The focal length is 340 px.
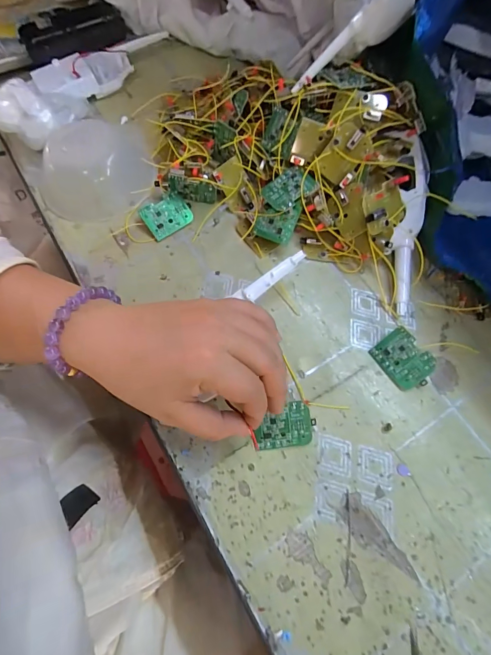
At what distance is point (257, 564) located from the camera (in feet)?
0.732

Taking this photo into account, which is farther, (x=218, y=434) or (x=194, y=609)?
(x=194, y=609)

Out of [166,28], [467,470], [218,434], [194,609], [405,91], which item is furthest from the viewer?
[166,28]

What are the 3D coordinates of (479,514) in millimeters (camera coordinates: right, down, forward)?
(164, 131, 238)

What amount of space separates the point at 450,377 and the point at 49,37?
0.560 m

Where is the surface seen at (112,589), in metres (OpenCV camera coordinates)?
(-0.104, 0.205, 0.266)

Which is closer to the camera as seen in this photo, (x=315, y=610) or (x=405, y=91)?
(x=315, y=610)

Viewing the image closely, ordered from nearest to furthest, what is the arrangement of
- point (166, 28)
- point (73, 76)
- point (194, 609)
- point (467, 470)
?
point (467, 470), point (194, 609), point (73, 76), point (166, 28)

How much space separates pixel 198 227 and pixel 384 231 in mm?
165

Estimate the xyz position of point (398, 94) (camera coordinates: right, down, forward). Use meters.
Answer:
(0.127, -0.193, 0.283)

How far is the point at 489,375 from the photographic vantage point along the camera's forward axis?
27.7cm

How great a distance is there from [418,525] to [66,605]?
23.7 centimetres

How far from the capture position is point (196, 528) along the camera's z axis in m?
0.393

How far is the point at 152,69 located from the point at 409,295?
397 millimetres

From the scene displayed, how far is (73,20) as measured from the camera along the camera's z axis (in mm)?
402

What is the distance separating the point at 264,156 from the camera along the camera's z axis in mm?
319

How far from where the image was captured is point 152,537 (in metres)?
0.307

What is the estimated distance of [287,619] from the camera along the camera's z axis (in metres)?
0.214

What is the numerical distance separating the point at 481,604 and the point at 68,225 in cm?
43.2

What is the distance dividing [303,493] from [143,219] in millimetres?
267

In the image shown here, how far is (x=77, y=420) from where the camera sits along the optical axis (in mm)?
323

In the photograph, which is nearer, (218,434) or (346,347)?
(218,434)

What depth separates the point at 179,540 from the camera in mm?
340
